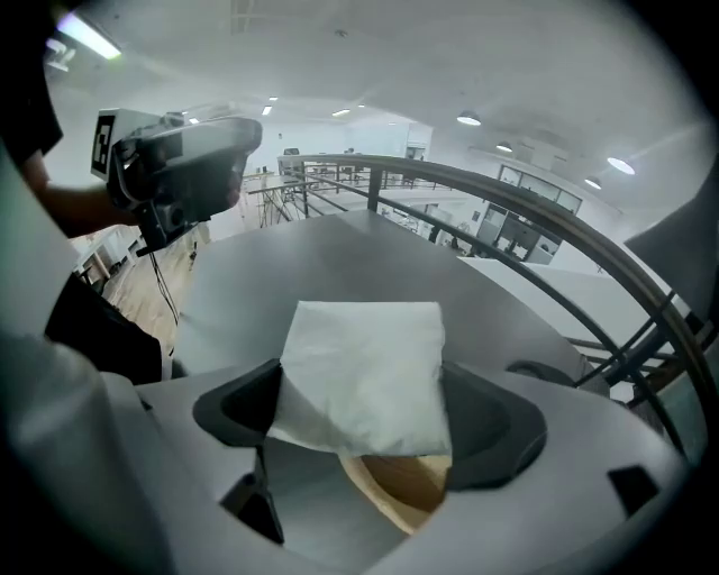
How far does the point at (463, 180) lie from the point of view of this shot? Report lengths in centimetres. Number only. 52.7
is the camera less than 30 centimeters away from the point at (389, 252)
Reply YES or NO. NO.
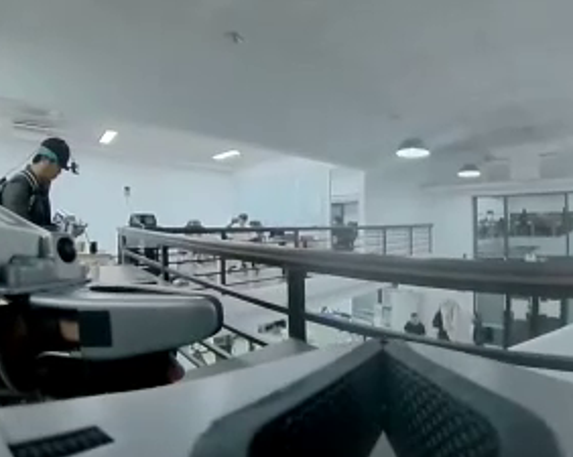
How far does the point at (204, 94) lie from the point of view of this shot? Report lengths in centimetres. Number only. 470.5
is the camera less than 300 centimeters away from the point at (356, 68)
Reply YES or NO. NO.
